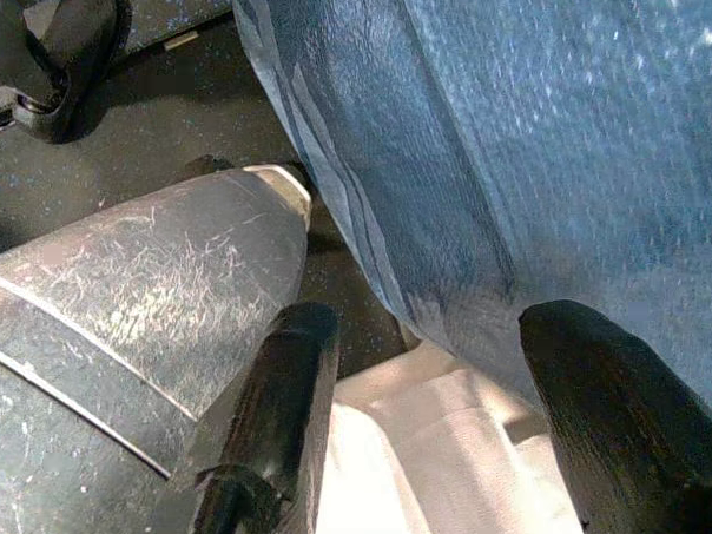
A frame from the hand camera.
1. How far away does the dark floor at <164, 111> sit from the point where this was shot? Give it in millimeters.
566
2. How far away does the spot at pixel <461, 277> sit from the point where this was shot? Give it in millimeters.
174
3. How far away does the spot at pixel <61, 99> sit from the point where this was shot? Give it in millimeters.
524
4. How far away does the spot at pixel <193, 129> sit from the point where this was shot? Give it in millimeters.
574
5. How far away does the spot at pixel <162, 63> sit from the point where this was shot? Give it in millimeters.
551
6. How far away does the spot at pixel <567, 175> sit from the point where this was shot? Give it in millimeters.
104
